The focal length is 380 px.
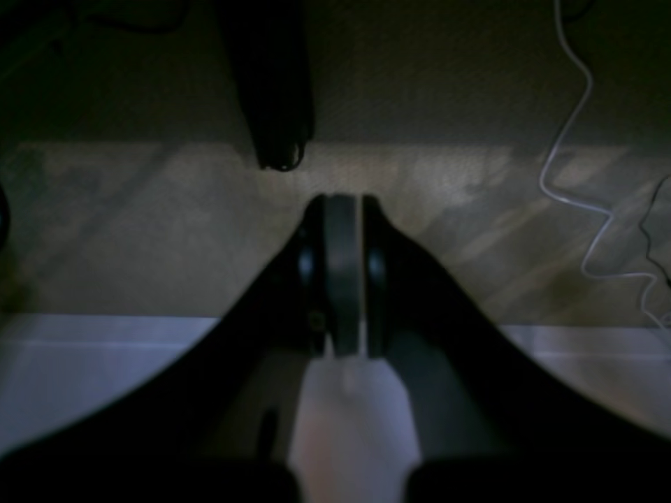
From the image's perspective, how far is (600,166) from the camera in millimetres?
613

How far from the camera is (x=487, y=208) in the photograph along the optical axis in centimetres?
68.5

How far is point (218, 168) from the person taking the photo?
25.66 inches

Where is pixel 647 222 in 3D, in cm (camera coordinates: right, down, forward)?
(59.3, -5.5, 69.1)

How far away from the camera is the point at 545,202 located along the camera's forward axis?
673 mm

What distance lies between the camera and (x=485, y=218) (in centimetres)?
70.1

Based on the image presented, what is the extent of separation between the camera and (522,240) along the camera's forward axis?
2.413 feet

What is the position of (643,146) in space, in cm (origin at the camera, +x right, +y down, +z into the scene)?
(49.5, -16.9, 58.5)

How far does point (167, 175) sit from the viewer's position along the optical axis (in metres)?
0.665

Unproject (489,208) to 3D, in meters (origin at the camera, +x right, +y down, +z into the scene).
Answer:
(0.282, -0.078, 0.685)

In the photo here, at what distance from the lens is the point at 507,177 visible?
2.090 feet

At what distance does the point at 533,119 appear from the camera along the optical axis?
0.567 metres
